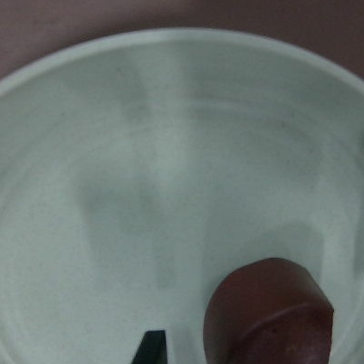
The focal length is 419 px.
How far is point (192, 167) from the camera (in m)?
0.150
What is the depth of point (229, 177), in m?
0.154
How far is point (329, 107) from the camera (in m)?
0.138
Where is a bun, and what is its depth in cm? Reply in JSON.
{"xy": [269, 335], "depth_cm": 13.8}
